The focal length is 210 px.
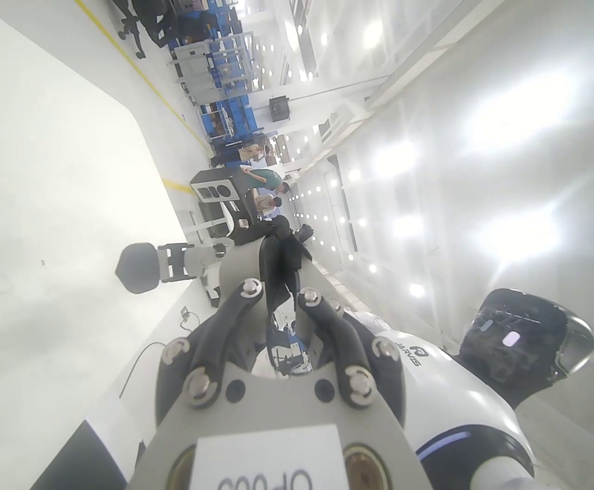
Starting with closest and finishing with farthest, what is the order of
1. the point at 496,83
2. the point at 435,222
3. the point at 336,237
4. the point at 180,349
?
the point at 180,349, the point at 496,83, the point at 435,222, the point at 336,237

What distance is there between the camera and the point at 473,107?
7.089 feet

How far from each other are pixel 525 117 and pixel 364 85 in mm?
2773

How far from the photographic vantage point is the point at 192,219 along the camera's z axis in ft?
8.84

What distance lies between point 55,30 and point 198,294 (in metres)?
2.25

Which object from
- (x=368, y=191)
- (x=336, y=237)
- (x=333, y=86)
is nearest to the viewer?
(x=333, y=86)

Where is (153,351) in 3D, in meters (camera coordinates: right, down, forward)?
(-0.863, 0.710, 1.353)

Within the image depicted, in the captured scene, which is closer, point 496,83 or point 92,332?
point 92,332

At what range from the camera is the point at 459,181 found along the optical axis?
253.2 cm

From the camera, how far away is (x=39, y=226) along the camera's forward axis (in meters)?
0.27

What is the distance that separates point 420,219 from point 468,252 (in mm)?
905

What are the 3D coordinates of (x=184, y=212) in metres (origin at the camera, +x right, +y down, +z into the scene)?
(-1.235, -0.379, 2.519)

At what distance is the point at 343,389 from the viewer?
6.3 cm

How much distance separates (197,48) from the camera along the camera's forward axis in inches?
160.79

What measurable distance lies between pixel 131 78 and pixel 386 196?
425.2 centimetres

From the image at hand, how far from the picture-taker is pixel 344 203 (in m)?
6.05

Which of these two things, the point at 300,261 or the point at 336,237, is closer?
the point at 300,261

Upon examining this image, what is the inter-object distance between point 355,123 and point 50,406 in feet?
16.36

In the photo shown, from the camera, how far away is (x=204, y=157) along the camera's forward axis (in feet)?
15.04

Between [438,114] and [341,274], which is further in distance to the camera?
[341,274]

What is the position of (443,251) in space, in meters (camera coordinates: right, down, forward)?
(2.391, 0.119, 3.136)

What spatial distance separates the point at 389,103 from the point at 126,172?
175.57 inches

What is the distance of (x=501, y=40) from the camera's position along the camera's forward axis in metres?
1.94
